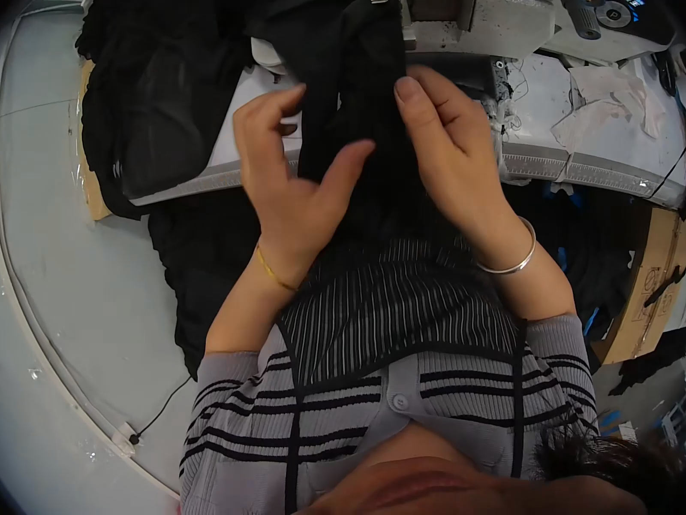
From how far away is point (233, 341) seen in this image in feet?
0.951

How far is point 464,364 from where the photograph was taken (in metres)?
0.179

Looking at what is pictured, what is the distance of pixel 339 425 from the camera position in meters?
0.155

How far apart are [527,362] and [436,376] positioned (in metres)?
0.088

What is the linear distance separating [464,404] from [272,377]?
15.2cm

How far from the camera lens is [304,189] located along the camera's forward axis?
183 millimetres

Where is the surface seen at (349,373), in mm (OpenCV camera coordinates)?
(5, 87, 184)

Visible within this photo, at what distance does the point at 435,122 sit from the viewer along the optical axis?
14.1cm

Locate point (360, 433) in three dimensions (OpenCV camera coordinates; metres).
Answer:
(0.012, 0.118, 0.148)

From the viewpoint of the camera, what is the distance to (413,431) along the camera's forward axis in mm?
146

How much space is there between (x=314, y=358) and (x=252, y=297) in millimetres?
113

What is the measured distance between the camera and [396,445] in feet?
0.463

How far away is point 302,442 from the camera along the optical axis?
0.149 meters

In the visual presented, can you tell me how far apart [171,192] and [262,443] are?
1.225 ft

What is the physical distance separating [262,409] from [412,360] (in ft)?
0.398

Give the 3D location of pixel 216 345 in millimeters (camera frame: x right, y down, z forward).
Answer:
(-163, 114, 302)

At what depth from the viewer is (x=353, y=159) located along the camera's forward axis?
0.550 ft

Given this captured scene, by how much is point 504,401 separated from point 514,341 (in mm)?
64
